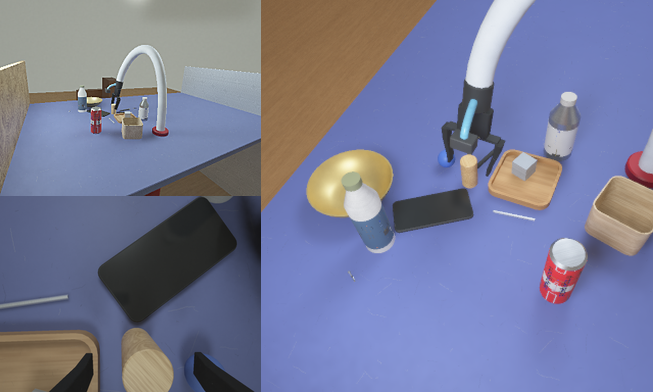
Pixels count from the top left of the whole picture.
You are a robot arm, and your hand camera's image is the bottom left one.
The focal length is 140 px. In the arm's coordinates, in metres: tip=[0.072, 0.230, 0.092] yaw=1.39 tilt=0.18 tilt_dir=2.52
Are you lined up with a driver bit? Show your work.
Driver bit: pixel (34, 301)
Spot straight below the gripper: (136, 343)
Offset right in the image ≈ -0.111 m
Offset up in the image ≈ 0.050 m
Image right, in the arm's axes = (cos(yaw), sin(yaw)) = (cos(1.39), sin(1.39)) = (0.180, 0.984)
Image up, in the arm's axes = (-sin(yaw), cos(yaw)) = (-0.984, 0.180)
Move = offset right × image right + offset up × image up = -0.111 × (0.180, 0.984) + 0.050 × (-0.984, 0.180) = (-0.069, -0.100) m
Goal = tip + move = (0.072, 0.230) + (-0.069, -0.100) = (0.003, 0.130) m
Distance to move = √((-0.069)² + (-0.100)²) = 0.121 m
Lined up (within 0.02 m)? 0.121 ≥ 0.02, so no
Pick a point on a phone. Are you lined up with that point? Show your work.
Phone: pixel (167, 259)
Spot straight below the gripper: (136, 343)
Offset right in the image ≈ 0.036 m
Offset up in the image ≈ 0.096 m
Image right, in the arm's axes = (cos(yaw), sin(yaw)) = (cos(1.39), sin(1.39)) = (0.180, 0.984)
Image up, in the arm's axes = (-sin(yaw), cos(yaw)) = (-0.984, 0.180)
Move = offset right × image right + offset up × image up = 0.036 × (0.180, 0.984) + 0.096 × (-0.984, 0.180) = (-0.088, 0.053) m
Goal = tip + move = (0.072, 0.230) + (-0.088, 0.053) = (-0.016, 0.283) m
Distance to move = √((-0.088)² + 0.053²) = 0.103 m
Lined up (within 0.02 m)? 0.103 ≥ 0.02, so no
